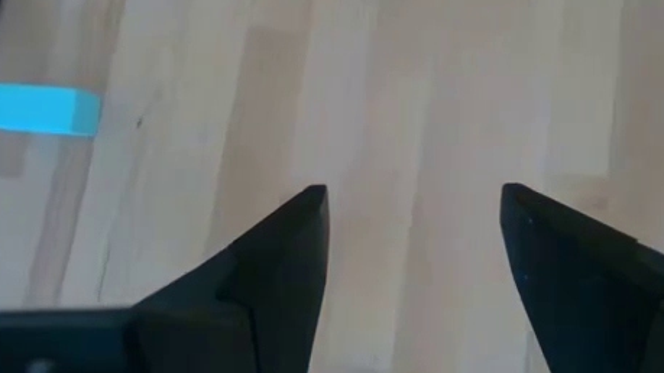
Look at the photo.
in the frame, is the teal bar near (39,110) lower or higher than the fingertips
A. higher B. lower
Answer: A
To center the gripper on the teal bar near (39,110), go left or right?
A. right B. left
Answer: B
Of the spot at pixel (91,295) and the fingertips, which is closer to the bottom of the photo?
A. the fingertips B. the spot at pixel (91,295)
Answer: B
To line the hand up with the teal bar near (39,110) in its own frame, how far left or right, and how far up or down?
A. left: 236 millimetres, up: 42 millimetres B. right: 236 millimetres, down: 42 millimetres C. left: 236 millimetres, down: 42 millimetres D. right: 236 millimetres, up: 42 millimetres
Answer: C
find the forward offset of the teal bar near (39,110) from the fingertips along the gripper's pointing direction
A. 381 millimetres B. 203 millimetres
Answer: B
